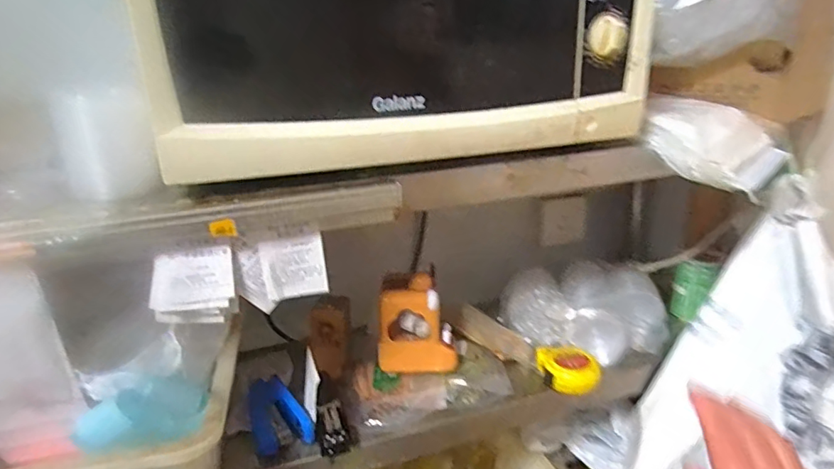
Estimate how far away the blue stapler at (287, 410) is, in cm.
60.2
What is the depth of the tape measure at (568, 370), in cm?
65.3
